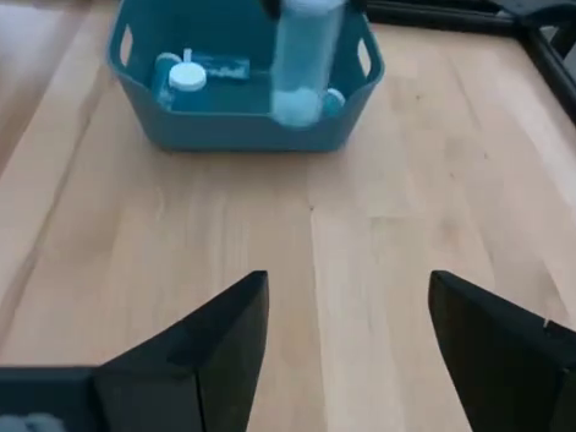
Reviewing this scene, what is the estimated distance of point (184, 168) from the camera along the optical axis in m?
0.328

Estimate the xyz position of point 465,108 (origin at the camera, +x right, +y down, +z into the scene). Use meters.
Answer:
(0.190, -0.115, 0.412)

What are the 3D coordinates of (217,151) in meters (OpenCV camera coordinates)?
(-0.060, -0.055, 0.341)

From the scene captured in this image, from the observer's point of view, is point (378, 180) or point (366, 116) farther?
point (366, 116)

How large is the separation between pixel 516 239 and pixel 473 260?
49 millimetres

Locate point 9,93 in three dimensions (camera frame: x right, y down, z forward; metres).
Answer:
(-0.247, -0.109, 0.362)

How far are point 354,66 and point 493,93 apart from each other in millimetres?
186

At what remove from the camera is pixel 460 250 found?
30.2 centimetres

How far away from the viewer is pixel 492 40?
19.89 inches

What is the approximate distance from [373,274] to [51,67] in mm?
357

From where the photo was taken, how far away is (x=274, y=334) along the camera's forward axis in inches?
9.92

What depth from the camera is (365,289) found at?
27.6 centimetres

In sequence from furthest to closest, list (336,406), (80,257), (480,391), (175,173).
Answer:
(175,173)
(80,257)
(336,406)
(480,391)

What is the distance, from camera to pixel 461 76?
1.469ft

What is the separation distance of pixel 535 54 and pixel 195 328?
1.876 feet

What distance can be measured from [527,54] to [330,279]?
0.435 meters

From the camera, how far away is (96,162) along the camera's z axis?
1.062 feet

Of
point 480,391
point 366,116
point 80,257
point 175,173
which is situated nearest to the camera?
point 480,391

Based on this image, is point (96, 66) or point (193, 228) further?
point (96, 66)

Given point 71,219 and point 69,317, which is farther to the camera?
point 71,219

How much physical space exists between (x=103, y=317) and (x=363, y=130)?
268mm

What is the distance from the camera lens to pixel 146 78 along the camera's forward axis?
1.164ft

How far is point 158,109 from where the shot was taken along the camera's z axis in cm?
29.1
